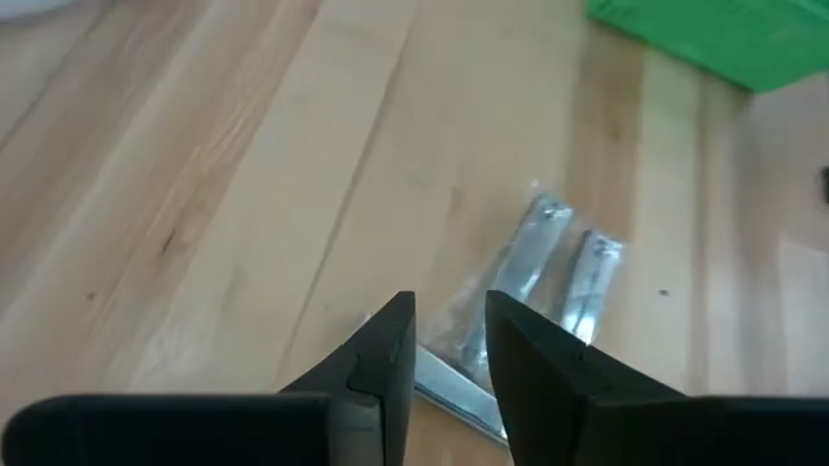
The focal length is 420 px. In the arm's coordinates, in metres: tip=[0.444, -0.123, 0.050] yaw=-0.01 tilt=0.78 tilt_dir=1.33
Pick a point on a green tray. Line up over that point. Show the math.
Green tray: pixel (753, 39)
Going straight down, the gripper lands at: (411, 343)
Error right in the picture ≈ 0.177 m
Error up in the picture ≈ 0.160 m
Picture right, in the arm's axes = (cos(yaw), sin(yaw)) = (cos(-0.01), sin(-0.01)) = (1.000, -0.010)
Picture up, in the arm's axes = (-sin(yaw), cos(yaw)) = (0.010, 1.000)
Move = error right · picture right + error up · picture up = 0.177 · (1.000, -0.010) + 0.160 · (0.010, 1.000) = (0.179, 0.158) m
Goal = tip + move = (0.444, -0.123) + (0.179, 0.158) = (0.623, 0.035) m
Length of the move = √(0.179² + 0.158²) = 0.239 m
Lined up to begin with (within 0.02 m)? 0.239 ≥ 0.02, so no
